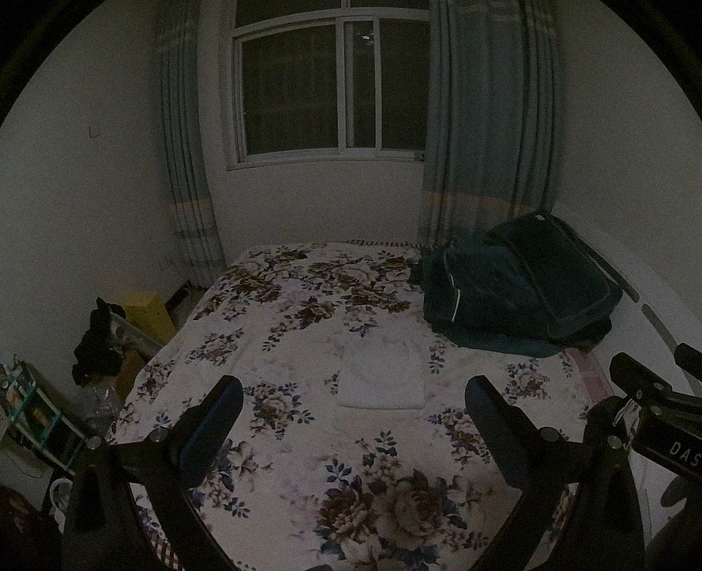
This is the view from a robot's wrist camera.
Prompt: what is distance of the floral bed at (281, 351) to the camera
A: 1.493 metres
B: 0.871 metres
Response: B

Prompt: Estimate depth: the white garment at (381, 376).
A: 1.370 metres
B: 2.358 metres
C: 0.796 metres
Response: C

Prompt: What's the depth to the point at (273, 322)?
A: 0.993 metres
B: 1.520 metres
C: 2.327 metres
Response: A

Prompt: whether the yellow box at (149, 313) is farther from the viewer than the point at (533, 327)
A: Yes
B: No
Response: A

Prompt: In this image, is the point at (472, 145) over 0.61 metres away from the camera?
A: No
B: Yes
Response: B

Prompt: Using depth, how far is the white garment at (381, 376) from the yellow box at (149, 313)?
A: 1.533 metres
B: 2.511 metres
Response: A

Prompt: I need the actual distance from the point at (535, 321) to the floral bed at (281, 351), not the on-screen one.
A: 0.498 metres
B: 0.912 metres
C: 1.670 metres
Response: B

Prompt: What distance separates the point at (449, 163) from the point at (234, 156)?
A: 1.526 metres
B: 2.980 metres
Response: A

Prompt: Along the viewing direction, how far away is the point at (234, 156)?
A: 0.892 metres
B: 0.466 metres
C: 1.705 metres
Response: C

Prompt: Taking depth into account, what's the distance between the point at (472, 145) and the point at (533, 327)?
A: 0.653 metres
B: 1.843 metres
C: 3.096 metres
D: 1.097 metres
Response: D

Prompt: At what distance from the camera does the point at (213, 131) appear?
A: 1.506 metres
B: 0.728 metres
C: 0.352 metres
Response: A

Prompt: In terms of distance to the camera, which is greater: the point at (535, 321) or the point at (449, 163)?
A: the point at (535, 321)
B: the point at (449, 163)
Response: B

